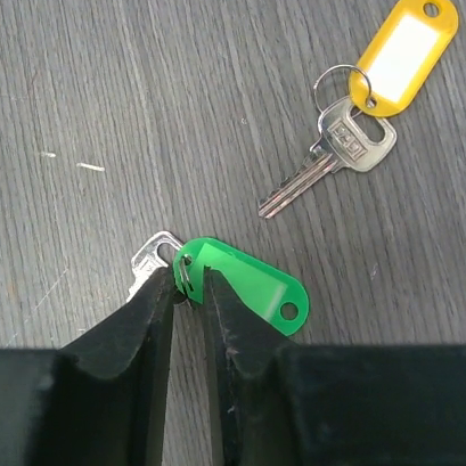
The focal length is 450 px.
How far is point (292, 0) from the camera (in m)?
0.158
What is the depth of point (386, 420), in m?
0.031
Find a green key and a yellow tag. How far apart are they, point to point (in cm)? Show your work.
Green key: at (269, 291), depth ≈ 15.0 cm
Yellow tag: at (398, 60), depth ≈ 14.6 cm
Offset across the image ≈ 8.7 cm
Depth offset = 15.0 - 14.6 = 0.4 cm
Total distance = √(offset across the image² + depth offset²) = √(8.7² + 0.4²) = 8.7 cm
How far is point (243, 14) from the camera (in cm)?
16.0
